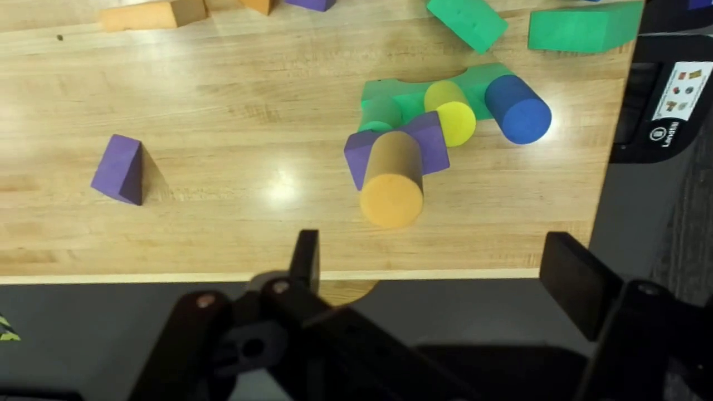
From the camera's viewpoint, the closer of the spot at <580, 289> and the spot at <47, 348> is the spot at <580, 289>.
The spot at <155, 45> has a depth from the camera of 0.466 m.
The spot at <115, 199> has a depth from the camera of 0.580 m.
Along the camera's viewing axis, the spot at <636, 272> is 1.775 m out.
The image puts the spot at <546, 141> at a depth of 0.484 m.
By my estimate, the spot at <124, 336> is 2.148 m from the camera.
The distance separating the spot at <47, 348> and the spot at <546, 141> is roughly 2.780 m.
